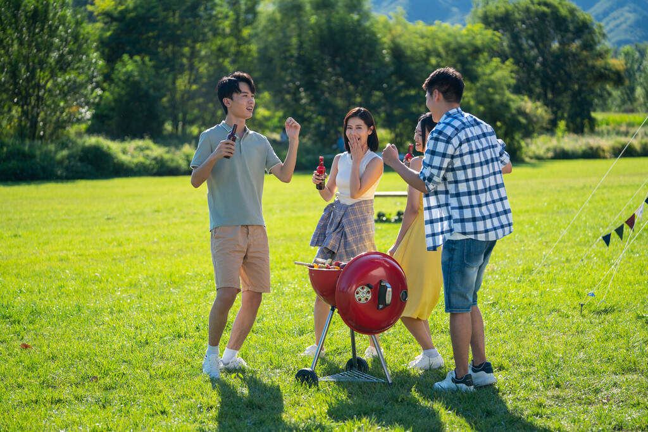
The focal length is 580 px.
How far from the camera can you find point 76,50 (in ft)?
95.9

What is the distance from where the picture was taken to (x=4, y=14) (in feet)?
85.0

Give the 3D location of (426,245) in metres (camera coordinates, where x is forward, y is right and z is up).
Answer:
(4.55, 0.81, -0.23)

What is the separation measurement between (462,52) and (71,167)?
28.1 m

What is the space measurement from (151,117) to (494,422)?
3929 cm

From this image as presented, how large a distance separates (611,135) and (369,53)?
24.6 metres

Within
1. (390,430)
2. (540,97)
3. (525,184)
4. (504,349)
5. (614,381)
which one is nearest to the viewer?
(390,430)

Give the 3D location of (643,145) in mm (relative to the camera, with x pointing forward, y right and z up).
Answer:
(40844, 22636, 5025)

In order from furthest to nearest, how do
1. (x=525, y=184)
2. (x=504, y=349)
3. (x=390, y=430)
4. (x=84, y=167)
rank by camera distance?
(x=84, y=167)
(x=525, y=184)
(x=504, y=349)
(x=390, y=430)

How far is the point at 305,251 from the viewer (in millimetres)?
9320

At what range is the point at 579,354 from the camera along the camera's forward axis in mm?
4668

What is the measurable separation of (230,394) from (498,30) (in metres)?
71.7

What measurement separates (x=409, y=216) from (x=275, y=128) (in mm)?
47231

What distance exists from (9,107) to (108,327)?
26.5 m

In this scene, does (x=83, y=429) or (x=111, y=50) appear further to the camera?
(x=111, y=50)

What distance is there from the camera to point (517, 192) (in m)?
18.0

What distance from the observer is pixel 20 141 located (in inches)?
1032

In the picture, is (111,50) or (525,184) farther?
(111,50)

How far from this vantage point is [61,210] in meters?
14.7

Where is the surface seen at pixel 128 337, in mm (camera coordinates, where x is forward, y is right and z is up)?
(5391, -1833, -1137)

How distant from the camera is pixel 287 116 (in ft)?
133

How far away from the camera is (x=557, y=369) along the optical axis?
4.41 metres

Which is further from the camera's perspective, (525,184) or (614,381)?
(525,184)
